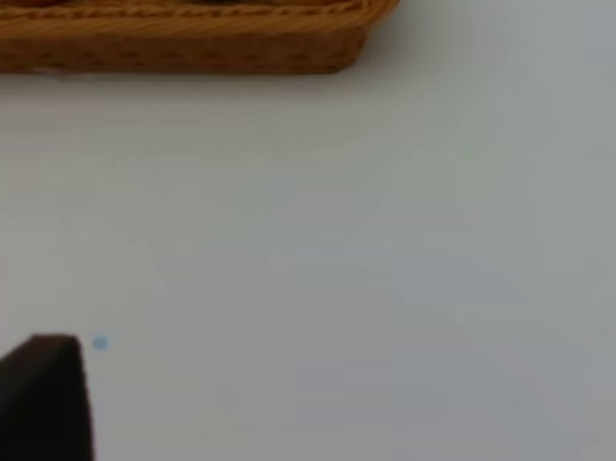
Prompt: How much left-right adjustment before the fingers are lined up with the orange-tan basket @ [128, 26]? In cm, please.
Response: left by 14.3

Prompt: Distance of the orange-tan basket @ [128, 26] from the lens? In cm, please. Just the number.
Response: 48.2

